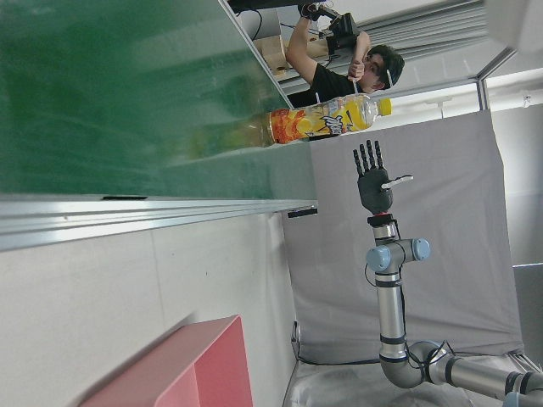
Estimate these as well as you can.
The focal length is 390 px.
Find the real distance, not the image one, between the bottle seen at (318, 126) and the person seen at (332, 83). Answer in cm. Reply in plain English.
Straight line: 139.5 centimeters.
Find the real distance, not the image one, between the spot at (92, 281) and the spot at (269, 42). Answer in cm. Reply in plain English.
Straight line: 159.1 centimeters.
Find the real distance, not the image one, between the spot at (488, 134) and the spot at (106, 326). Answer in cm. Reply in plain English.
Straight line: 162.5 centimeters.
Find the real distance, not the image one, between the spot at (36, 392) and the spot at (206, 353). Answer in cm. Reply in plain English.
Straight line: 36.7 centimeters.
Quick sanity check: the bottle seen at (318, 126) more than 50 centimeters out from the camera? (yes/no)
yes
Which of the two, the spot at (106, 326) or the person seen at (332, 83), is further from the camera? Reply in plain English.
I think the person seen at (332, 83).
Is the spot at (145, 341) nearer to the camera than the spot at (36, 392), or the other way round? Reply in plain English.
The spot at (36, 392).
